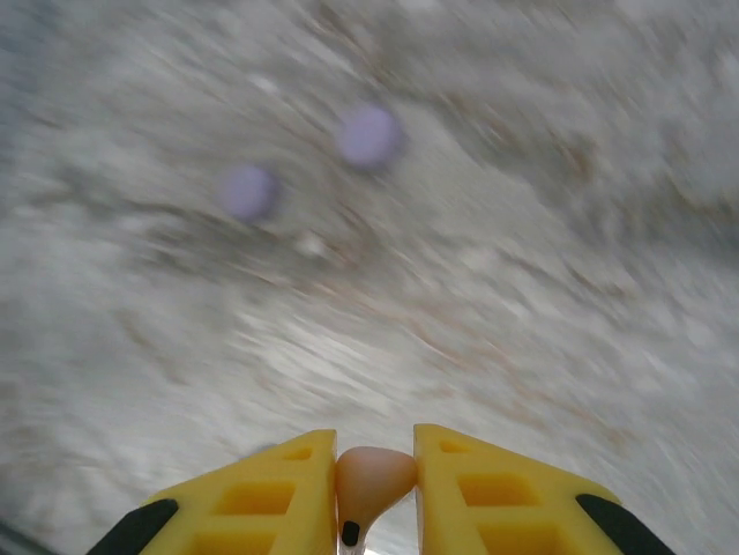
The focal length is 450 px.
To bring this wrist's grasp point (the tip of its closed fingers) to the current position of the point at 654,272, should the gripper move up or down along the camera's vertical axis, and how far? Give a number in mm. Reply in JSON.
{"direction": "up", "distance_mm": 38}

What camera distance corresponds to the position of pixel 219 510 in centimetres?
6.5

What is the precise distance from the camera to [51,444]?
43.8 centimetres

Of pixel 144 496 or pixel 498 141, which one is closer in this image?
pixel 498 141

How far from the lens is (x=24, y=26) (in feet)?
2.20

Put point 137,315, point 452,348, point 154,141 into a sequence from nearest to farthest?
point 452,348, point 137,315, point 154,141

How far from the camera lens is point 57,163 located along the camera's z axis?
556mm

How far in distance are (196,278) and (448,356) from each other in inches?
9.50

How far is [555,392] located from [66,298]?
0.49 metres

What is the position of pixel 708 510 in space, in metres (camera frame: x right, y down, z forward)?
(0.163, 0.113, 0.217)

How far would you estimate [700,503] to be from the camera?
0.717ft

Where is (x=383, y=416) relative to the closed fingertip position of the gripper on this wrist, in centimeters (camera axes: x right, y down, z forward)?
(0.7, 5.7, 20.6)

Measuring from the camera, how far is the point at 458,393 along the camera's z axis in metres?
0.28

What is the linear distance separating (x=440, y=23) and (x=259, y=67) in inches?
7.15

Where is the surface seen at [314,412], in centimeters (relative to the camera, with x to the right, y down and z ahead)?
(-4.1, 9.7, 32.3)

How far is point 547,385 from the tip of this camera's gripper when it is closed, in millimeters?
197

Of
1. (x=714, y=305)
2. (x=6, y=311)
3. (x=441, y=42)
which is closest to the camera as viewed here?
(x=714, y=305)

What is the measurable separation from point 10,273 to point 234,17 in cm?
40.5

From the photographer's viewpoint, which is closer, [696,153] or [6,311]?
[696,153]

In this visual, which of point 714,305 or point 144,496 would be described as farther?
point 144,496

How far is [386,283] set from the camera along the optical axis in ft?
1.05

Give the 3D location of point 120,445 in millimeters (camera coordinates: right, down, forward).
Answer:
(-224, 150, 398)

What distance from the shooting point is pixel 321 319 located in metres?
0.34

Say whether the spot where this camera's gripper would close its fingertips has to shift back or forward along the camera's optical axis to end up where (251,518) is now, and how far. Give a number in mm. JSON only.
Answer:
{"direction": "back", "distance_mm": 34}

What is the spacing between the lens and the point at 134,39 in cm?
54.4

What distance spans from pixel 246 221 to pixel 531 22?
0.884 ft

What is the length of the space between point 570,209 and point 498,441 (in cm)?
14.7
